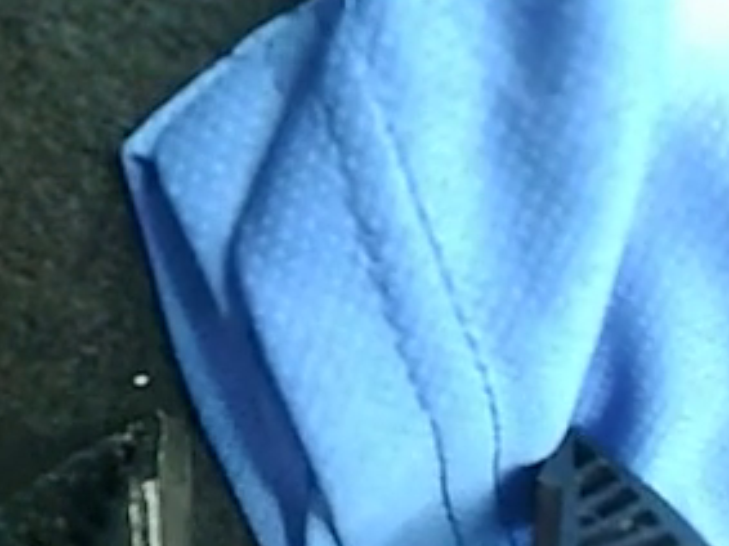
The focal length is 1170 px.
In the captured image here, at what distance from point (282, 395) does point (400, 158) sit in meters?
0.027

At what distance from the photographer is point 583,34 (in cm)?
10.6

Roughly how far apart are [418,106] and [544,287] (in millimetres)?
21

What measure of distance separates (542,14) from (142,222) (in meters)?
0.044

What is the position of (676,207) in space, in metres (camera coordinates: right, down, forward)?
(0.029, -0.006, 0.115)

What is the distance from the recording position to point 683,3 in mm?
110

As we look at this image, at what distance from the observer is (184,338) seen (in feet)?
0.408

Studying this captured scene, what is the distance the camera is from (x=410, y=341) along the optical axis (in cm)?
11.6

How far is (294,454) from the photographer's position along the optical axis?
4.90 inches

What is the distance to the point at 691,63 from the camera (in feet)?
0.362

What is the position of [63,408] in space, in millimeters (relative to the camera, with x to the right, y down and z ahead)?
(-34, 15, 128)

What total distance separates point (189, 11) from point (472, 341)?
4.2cm

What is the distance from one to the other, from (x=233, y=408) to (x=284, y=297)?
1.7cm

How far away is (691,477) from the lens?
4.93 inches

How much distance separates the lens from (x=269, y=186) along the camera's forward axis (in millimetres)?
116

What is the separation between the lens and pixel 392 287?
0.379 feet

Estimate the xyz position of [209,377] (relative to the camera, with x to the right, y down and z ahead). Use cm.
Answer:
(-1.7, 1.1, 12.6)
